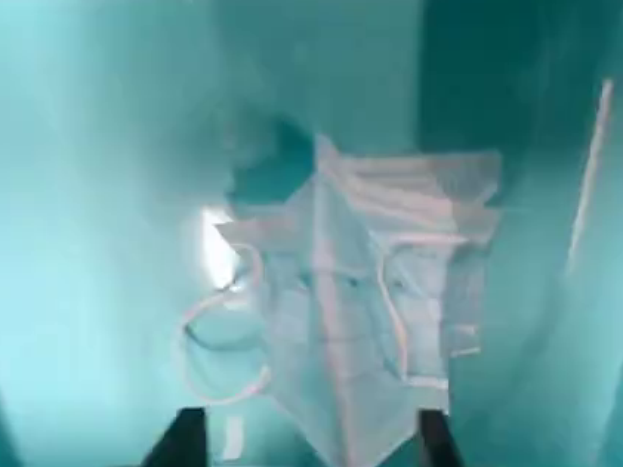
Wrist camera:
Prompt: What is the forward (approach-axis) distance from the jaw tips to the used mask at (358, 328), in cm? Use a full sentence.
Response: Along the gripper's pointing direction, the used mask at (358, 328) lies ahead of the fingertips by 6.1 cm.

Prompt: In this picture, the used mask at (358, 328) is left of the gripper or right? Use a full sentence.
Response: To grasp the used mask at (358, 328), the jaws have to slide right.

